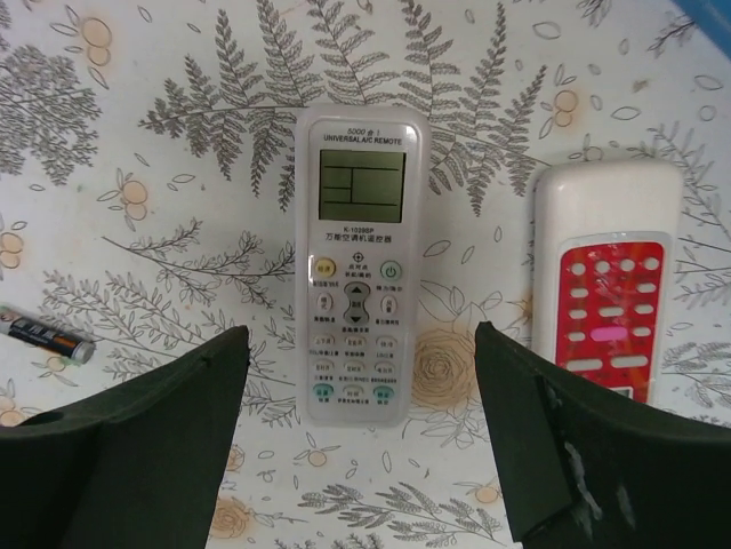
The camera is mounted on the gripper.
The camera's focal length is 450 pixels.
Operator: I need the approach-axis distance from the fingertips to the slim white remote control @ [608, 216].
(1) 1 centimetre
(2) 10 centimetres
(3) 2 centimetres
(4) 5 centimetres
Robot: 4
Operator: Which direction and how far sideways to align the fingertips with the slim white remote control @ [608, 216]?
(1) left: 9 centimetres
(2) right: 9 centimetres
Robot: 2
